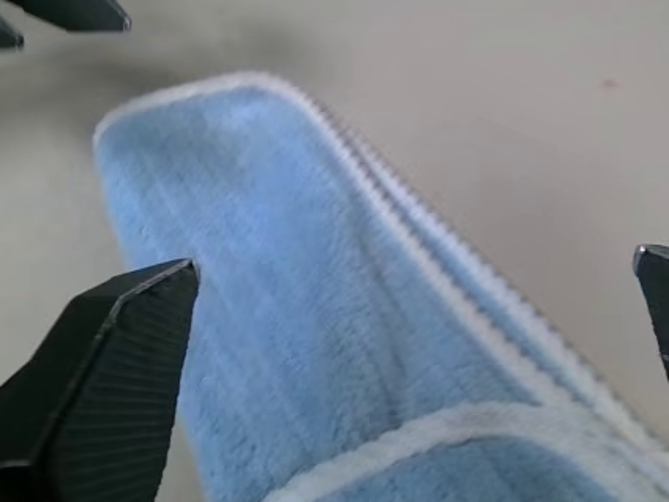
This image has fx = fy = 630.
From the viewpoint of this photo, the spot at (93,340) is 0.070 m away.
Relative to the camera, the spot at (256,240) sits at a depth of 0.238 m.
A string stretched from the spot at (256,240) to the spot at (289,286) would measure 0.029 m.
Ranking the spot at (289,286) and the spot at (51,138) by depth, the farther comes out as the spot at (51,138).
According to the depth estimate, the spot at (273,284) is 0.221 m from the camera.
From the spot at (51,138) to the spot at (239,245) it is 0.157 m.
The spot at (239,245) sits 0.239 m from the camera.
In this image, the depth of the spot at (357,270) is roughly 0.216 m.
